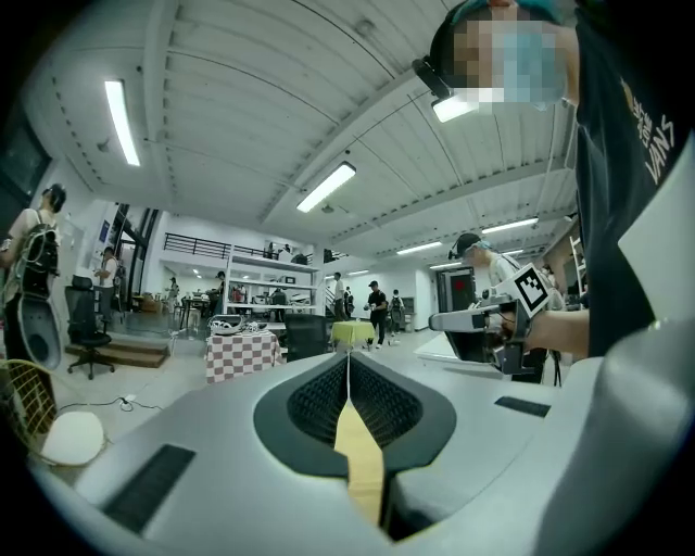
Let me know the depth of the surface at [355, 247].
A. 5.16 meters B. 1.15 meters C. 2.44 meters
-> A.
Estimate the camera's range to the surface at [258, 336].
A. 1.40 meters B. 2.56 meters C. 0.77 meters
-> A.
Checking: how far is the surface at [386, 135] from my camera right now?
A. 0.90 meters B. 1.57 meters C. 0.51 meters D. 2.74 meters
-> B.
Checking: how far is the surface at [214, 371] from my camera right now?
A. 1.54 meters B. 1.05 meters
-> B.
